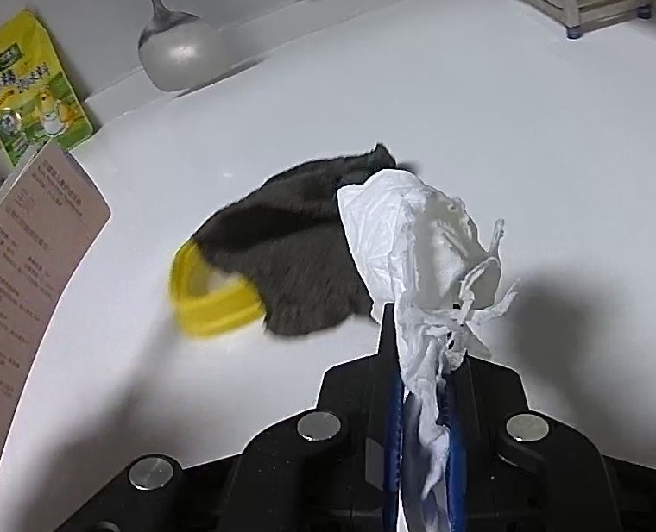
1. Check: the spot at (437, 47) nearer than 20 centimeters to camera?
No
2. Tell me the distance between the camera and the spot at (179, 353). Use centimetres.
26.7 centimeters
3. Kindly provide the distance between the spot at (331, 204) and the spot at (299, 258). Use centimetres.
3.0 centimeters
4. The spot at (167, 109) or the spot at (331, 204), which one's closer?
The spot at (331, 204)
5. the depth at the spot at (299, 258) (centimetres)?
24.1 centimeters
